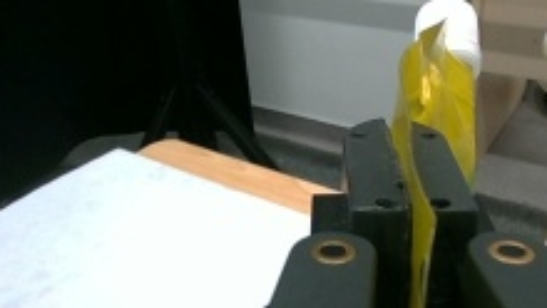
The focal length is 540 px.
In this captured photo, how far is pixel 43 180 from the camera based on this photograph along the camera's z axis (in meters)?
1.611

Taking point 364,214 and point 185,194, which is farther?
point 185,194

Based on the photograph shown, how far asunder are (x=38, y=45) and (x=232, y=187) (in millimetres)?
1080

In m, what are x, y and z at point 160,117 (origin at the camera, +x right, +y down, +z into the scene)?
(-0.302, -0.100, 1.526)

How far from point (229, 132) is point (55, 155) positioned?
0.490m

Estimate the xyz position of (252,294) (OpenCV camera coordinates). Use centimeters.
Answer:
(-1.3, 9.5, 37.7)

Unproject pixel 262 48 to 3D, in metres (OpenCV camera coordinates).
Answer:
(-0.030, -0.332, 1.697)

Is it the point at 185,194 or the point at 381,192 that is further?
the point at 185,194

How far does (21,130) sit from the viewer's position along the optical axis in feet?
4.851

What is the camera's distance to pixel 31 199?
51.8 centimetres

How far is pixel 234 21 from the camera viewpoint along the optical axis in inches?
55.07

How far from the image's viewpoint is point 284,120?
5.845 feet

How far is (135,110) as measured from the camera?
1657 millimetres

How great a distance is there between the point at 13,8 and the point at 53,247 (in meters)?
1.059

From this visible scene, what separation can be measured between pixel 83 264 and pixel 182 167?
0.157 m

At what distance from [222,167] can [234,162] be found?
0.018 meters

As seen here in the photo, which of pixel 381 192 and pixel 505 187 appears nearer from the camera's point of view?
pixel 381 192

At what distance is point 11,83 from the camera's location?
1.407 m

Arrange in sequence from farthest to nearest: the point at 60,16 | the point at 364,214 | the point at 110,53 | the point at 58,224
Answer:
the point at 110,53, the point at 60,16, the point at 58,224, the point at 364,214

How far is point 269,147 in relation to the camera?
70.26 inches

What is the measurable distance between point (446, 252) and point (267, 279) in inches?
12.55

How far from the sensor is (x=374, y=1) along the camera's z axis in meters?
1.392

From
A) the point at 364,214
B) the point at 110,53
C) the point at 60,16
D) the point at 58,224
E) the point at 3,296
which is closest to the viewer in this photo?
the point at 364,214
